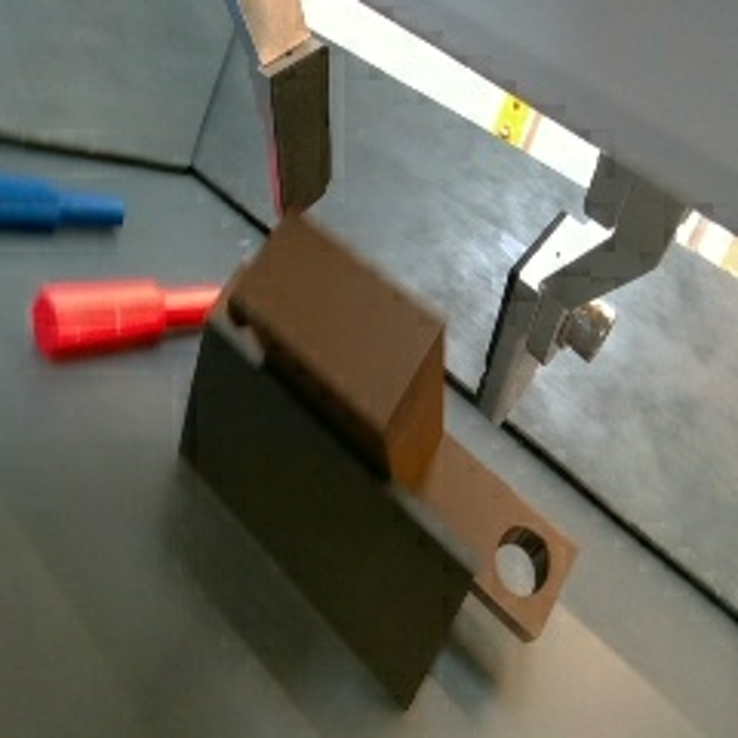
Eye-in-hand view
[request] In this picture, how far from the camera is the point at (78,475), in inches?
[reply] 6.7 inches
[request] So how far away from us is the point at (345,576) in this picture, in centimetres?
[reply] 16.4 centimetres
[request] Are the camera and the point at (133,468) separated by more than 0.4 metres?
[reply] no
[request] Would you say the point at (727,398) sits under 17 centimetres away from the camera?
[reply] no
